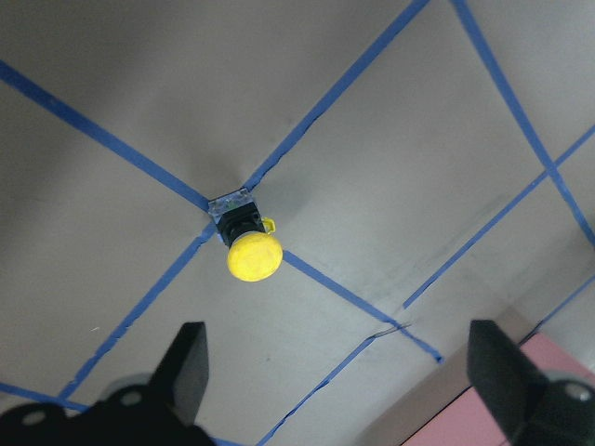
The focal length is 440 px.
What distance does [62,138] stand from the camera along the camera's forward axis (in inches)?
10.36

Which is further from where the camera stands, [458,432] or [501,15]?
[458,432]

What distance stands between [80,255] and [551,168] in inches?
16.16

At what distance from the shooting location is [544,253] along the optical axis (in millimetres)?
481

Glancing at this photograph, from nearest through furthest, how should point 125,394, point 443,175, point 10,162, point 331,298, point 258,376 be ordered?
point 125,394
point 10,162
point 443,175
point 331,298
point 258,376

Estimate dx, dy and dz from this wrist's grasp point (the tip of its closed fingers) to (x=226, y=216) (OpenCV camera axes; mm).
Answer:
(-65, -42, 138)

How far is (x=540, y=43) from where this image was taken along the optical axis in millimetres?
323

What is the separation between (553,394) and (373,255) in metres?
0.306

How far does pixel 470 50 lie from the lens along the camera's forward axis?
1.016 feet

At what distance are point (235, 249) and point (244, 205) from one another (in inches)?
2.20

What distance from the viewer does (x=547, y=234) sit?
46.3 cm

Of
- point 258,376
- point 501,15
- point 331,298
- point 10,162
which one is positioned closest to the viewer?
point 10,162

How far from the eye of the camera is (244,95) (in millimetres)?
281

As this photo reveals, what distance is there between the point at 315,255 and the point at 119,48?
21.7cm

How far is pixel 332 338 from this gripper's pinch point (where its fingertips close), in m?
0.307

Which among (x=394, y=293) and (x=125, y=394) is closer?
(x=125, y=394)

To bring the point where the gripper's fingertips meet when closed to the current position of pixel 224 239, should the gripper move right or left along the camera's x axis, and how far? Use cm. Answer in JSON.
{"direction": "left", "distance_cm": 6.5}

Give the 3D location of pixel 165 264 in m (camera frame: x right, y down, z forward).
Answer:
(-0.109, 0.033, 0.338)

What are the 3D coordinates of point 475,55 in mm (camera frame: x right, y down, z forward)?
(123, -120, 313)

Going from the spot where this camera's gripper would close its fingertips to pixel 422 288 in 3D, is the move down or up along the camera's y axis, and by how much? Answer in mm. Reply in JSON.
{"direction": "down", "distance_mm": 31}

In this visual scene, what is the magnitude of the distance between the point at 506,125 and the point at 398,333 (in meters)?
0.247

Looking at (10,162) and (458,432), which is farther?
(458,432)

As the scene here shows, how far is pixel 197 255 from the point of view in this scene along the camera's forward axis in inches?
13.46

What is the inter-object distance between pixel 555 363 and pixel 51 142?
0.613 meters

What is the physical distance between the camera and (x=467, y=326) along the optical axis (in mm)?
519

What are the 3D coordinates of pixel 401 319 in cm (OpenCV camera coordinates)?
(10.4, 10.6, 47.0)

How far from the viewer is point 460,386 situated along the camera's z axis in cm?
60.0
